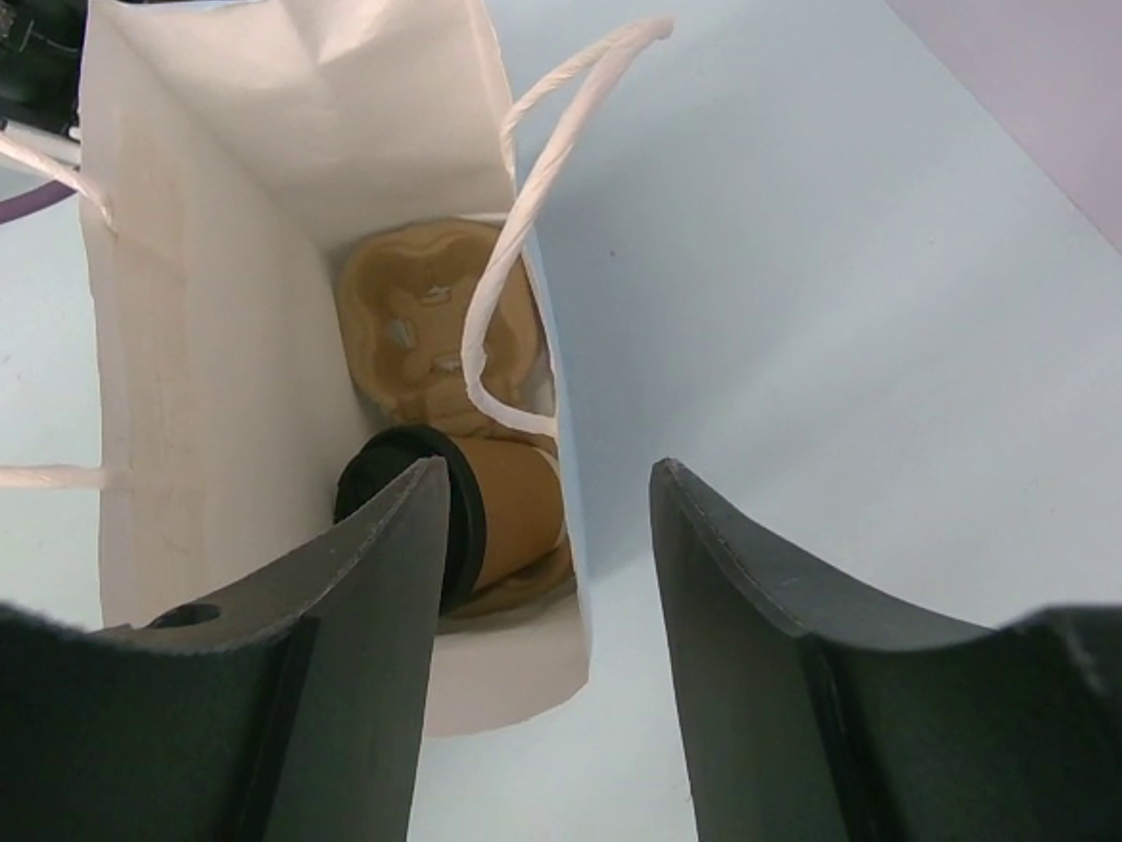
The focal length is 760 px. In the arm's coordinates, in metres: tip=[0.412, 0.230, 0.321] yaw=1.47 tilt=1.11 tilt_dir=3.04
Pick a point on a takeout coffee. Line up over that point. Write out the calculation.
Takeout coffee: at (507, 520)
Where the gripper would land: (549, 509)
Gap right in the image: about -0.019 m
Gap up in the image: about -0.006 m
Image right, in the arm's axes = (cos(yaw), sin(yaw)) = (cos(1.47), sin(1.47)) = (0.101, 0.995)
Image up, in the arm's axes = (-sin(yaw), cos(yaw)) = (-0.995, 0.101)
Move = gap right * image right + gap up * image up = -0.019 * (0.101, 0.995) + (-0.006) * (-0.995, 0.101) = (0.004, -0.020) m
New position = tip + move = (0.412, 0.230) + (0.004, -0.020) = (0.416, 0.210) m
Distance to move = sqrt(0.004^2 + (-0.020)^2) = 0.02040 m
Already lined up (within 0.02 m)? 0.02040 >= 0.02, so no
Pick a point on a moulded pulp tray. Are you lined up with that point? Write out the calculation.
Moulded pulp tray: at (420, 296)
Where the gripper would land: (549, 509)
Gap right in the image: about -0.076 m
Gap up in the image: about 0.127 m
Image right, in the arm's axes = (cos(yaw), sin(yaw)) = (cos(1.47), sin(1.47)) = (0.101, 0.995)
Image up, in the arm's axes = (-sin(yaw), cos(yaw)) = (-0.995, 0.101)
Move = gap right * image right + gap up * image up = -0.076 * (0.101, 0.995) + 0.127 * (-0.995, 0.101) = (-0.134, -0.063) m
New position = tip + move = (0.412, 0.230) + (-0.134, -0.063) = (0.278, 0.167) m
Distance to move = sqrt((-0.134)^2 + (-0.063)^2) = 0.148 m
Lined up (within 0.02 m)? 0.148 >= 0.02, so no
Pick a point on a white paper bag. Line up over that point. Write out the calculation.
White paper bag: at (219, 304)
Where the gripper would land: (549, 509)
Gap right in the image: about -0.116 m
Gap up in the image: about 0.066 m
Image right, in the arm's axes = (cos(yaw), sin(yaw)) = (cos(1.47), sin(1.47)) = (0.101, 0.995)
Image up, in the arm's axes = (-sin(yaw), cos(yaw)) = (-0.995, 0.101)
Move = gap right * image right + gap up * image up = -0.116 * (0.101, 0.995) + 0.066 * (-0.995, 0.101) = (-0.077, -0.109) m
New position = tip + move = (0.412, 0.230) + (-0.077, -0.109) = (0.335, 0.121) m
Distance to move = sqrt((-0.077)^2 + (-0.109)^2) = 0.133 m
Already lined up (within 0.02 m)? 0.133 >= 0.02, so no
